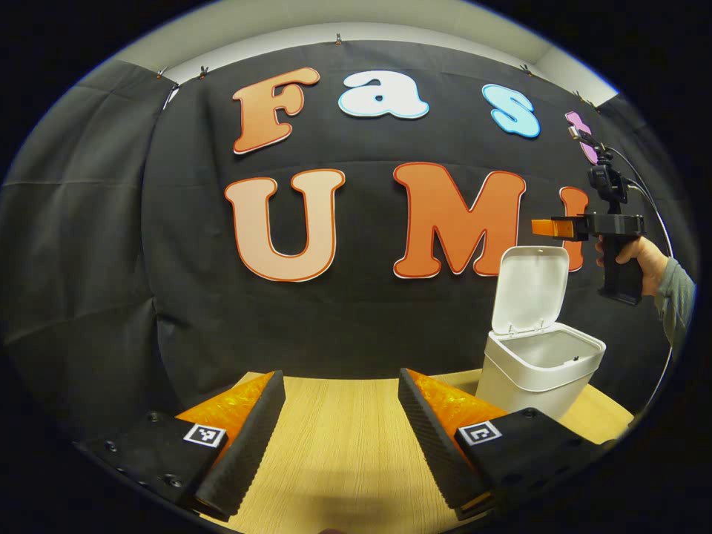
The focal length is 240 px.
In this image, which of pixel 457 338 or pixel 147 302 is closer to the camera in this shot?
pixel 147 302

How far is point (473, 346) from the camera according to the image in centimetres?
63.9

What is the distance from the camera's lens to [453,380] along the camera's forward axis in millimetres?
630

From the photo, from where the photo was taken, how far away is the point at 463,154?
527mm

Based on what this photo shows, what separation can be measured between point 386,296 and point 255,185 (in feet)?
1.503

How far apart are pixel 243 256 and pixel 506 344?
26.07 inches

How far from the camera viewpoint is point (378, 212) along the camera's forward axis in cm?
55.0

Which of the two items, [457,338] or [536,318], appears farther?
[457,338]

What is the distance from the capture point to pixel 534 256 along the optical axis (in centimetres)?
40.3

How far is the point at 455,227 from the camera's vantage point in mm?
559

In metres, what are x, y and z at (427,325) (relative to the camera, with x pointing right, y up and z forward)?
(0.200, -0.184, 0.621)

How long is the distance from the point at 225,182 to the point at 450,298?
2.289ft

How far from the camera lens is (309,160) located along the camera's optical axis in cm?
51.8

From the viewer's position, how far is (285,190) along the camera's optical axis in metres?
0.531

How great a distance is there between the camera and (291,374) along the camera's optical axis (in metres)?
0.658

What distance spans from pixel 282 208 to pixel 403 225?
294 millimetres

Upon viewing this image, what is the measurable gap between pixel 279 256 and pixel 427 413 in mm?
535

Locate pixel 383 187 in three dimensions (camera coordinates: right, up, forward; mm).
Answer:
(67, 216, 538)

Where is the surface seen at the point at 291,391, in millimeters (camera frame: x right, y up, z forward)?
(-192, -433, 619)

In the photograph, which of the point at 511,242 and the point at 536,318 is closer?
the point at 536,318

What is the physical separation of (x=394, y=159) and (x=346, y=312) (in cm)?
45.5
